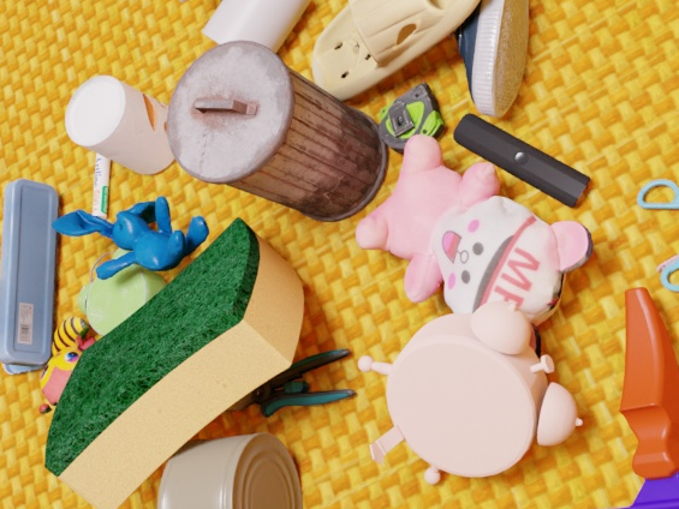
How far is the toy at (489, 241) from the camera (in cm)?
99.0
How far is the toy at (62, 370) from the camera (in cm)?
116.4
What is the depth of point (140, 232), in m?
1.095
